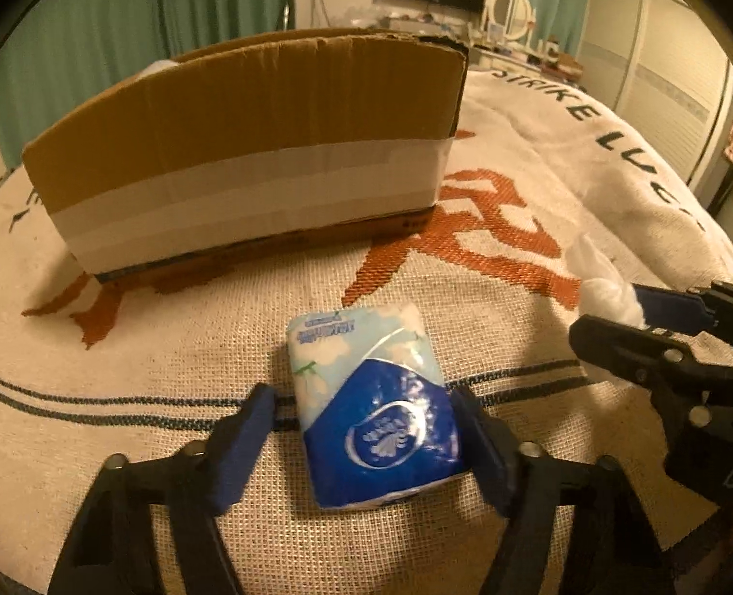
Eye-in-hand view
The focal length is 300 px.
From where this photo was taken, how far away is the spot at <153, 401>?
The spot at <153, 401> sits 0.11 m from the camera.
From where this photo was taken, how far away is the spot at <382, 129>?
The spot at <382, 129> sits 0.11 m from the camera.
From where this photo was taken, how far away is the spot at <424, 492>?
The spot at <424, 492> sits 0.09 m from the camera.
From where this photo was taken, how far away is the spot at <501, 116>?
The spot at <501, 116> sits 0.28 m from the camera.
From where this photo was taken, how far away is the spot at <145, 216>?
The spot at <145, 216> sits 0.10 m from the camera.
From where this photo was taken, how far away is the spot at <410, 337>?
The spot at <410, 337> sits 0.11 m from the camera.
